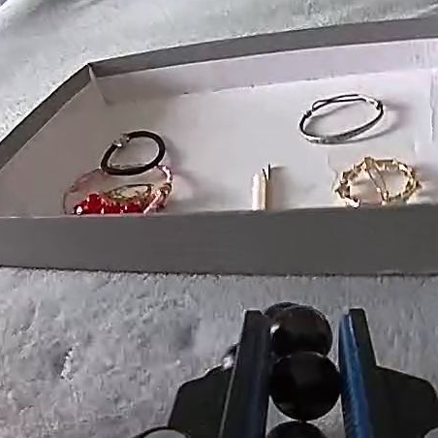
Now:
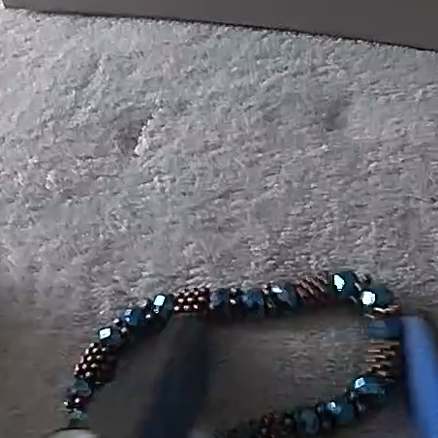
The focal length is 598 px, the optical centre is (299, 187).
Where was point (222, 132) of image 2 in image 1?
[114, 356]
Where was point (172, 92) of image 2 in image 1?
[83, 329]
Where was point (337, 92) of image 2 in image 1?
[189, 319]
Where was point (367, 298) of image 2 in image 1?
out of view
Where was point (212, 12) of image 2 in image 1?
[108, 264]
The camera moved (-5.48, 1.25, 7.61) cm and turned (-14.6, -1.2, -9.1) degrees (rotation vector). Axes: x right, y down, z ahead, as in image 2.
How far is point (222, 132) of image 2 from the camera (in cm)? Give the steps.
Match in image 1: (114, 356)
Lens distortion: too large to triangulate
Depth by eye: about 16.6 cm
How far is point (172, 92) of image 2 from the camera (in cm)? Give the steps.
Match in image 1: (83, 329)
Lens distortion: too large to triangulate
Depth by eye: about 18.1 cm
